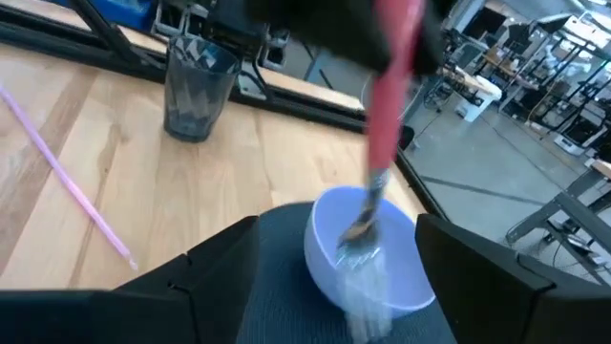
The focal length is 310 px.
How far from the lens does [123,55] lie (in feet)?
1.497

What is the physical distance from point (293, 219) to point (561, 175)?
5084mm

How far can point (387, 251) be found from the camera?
14.03 inches

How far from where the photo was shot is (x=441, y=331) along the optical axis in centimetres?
36.4

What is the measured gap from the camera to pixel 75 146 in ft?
1.098

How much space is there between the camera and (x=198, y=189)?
36.7 cm

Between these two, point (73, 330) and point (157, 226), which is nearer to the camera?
point (73, 330)

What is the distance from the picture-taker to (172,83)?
0.373m

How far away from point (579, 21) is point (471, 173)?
8.498 feet

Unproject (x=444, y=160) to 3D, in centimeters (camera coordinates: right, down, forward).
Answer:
(140.0, -13.5, 315.2)

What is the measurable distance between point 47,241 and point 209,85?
223 mm

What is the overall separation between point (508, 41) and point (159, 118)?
5125mm

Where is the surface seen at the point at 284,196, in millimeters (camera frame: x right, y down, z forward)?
(-32, 32, 424)

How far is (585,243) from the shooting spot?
2.167 metres

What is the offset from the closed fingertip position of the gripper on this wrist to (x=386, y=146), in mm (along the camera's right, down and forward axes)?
(20, -29, 12)

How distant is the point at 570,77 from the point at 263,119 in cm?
495.6

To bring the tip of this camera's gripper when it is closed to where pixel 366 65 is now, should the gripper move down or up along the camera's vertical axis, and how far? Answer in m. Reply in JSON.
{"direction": "up", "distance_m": 0.057}

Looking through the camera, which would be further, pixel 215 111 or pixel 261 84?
pixel 261 84

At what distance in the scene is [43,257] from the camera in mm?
245

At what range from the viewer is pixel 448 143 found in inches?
139.52

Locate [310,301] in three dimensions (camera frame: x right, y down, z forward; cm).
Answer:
(0.3, 13.2, 31.8)

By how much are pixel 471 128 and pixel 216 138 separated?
464.7 centimetres

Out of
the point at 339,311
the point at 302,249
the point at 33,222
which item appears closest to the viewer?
the point at 33,222

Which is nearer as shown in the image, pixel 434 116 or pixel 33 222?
pixel 33 222

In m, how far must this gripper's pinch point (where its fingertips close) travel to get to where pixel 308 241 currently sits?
0.198

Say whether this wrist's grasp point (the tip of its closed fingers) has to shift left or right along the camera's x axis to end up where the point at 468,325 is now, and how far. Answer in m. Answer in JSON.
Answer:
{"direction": "right", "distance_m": 0.030}

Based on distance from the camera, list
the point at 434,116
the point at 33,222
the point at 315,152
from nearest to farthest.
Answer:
1. the point at 33,222
2. the point at 315,152
3. the point at 434,116
